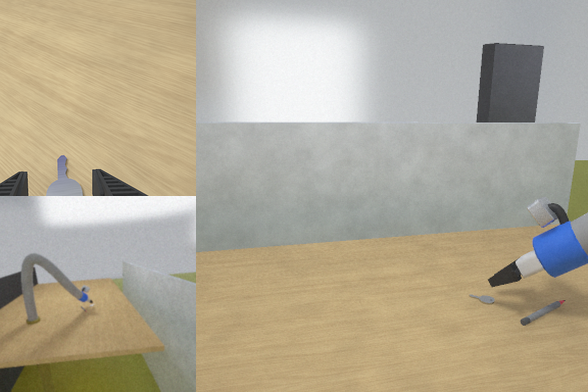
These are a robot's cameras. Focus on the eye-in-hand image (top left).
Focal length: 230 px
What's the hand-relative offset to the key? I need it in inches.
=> 0.1 right / 0.8 down / 1.2 forward
